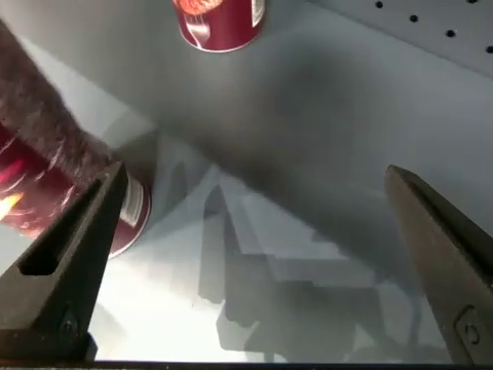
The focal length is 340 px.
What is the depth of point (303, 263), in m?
0.201
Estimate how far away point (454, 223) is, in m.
0.091
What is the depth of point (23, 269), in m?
0.077
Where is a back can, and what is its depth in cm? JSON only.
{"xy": [220, 21], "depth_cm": 23.8}
